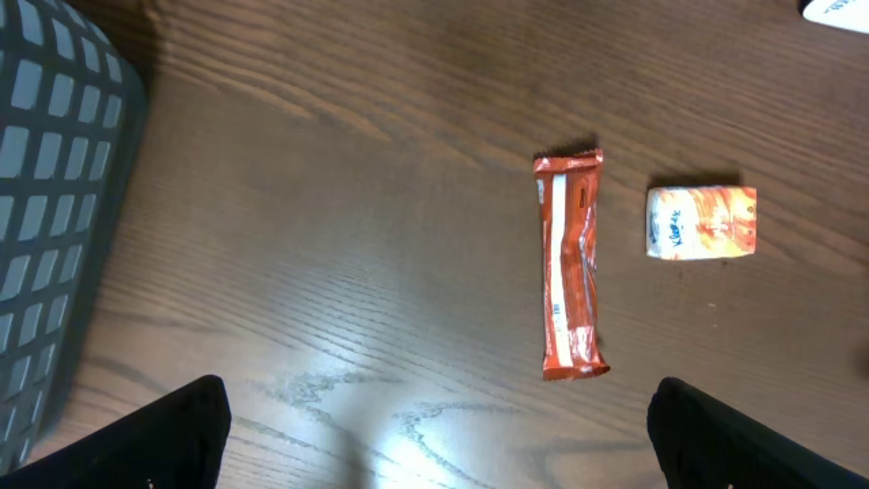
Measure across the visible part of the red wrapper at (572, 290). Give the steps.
Actual size ≈ 17.8 cm
Opposite edges: (568, 157), (575, 377)
Size in the image = √((575 - 568)² + (377 - 157)²) = 220 px
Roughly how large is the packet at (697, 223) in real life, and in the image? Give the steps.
Actual size ≈ 7.8 cm
Opposite edges: (648, 223), (755, 223)
Size in the image = 755 - 648 = 107 px
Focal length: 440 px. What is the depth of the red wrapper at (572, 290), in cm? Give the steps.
Distance = focal length × actual size / size in the image = 440 × 17.8 / 220 = 35.6 cm
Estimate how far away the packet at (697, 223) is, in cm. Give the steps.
Distance = focal length × actual size / size in the image = 440 × 7.8 / 107 = 32.1 cm
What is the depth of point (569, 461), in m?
0.374
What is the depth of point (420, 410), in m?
0.367
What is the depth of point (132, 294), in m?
0.353
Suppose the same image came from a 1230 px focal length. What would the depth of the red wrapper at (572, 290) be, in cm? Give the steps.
Distance = focal length × actual size / size in the image = 1230 × 17.8 / 220 = 99.5 cm
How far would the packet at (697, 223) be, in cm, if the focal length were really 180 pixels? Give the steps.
Distance = focal length × actual size / size in the image = 180 × 7.8 / 107 = 13.1 cm
